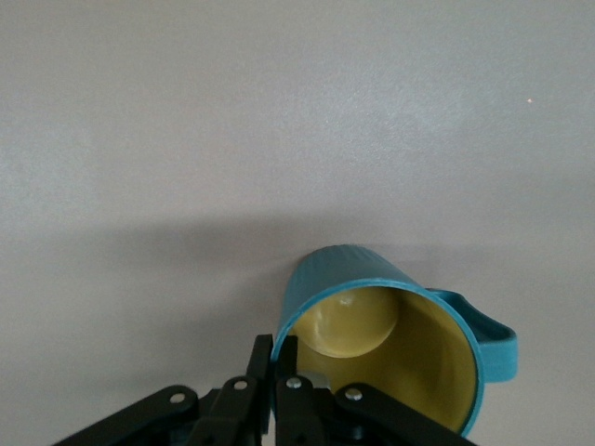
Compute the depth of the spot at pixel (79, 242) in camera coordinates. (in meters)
0.220 meters.
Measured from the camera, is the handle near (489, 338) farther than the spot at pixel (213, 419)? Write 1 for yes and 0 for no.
1
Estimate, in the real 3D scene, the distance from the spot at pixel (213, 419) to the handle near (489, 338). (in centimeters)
13.0 centimeters.
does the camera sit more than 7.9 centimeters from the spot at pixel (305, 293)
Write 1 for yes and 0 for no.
1
